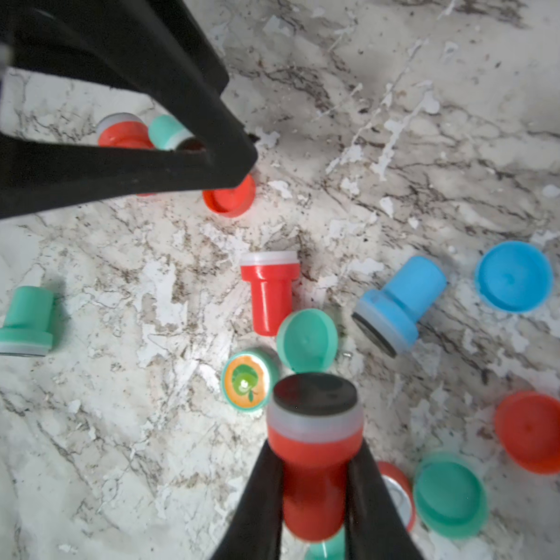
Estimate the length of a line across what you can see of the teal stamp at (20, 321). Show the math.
Real size ≈ 3.6 cm
Edge pixels: (20, 355), (22, 286)
Size in pixels = sqrt((22 - 20)^2 + (355 - 286)^2) = 69 px
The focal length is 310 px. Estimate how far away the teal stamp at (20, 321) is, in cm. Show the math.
Depth = focal length * real size / size in pixels = 310 * 3.6 / 69 = 16.2 cm
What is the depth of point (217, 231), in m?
0.165
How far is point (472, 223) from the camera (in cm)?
13.5
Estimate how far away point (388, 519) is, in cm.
6.5
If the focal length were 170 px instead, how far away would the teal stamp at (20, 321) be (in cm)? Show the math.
Depth = focal length * real size / size in pixels = 170 * 3.6 / 69 = 8.9 cm
